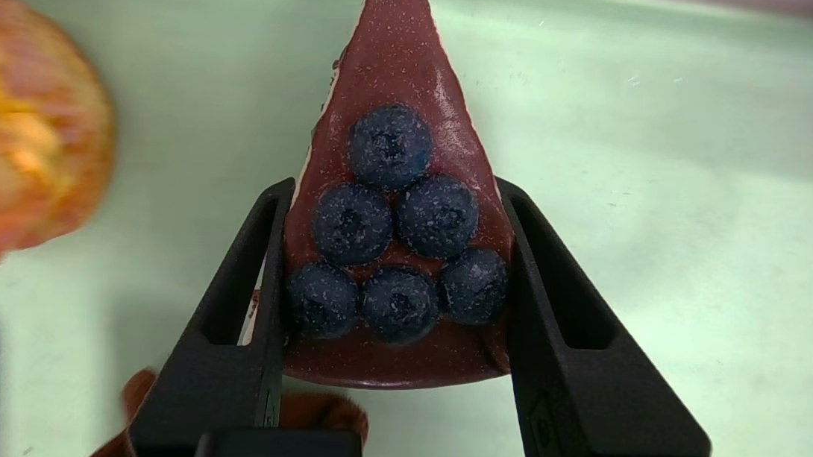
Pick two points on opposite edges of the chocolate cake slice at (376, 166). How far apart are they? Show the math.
True size ≈ 4.3 cm
Edge pixels: (304, 166), (490, 166)
Apparent size = 490 - 304 = 186 px
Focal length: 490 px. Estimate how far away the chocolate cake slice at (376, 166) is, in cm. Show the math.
Distance from the camera = focal length * true size / apparent size = 490 * 4.3 / 186 = 11.3 cm
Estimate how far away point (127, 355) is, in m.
0.17
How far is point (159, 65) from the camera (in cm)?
15.8
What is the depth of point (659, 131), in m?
0.15
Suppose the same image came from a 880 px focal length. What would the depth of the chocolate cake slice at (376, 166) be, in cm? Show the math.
Distance from the camera = focal length * true size / apparent size = 880 * 4.3 / 186 = 20.3 cm
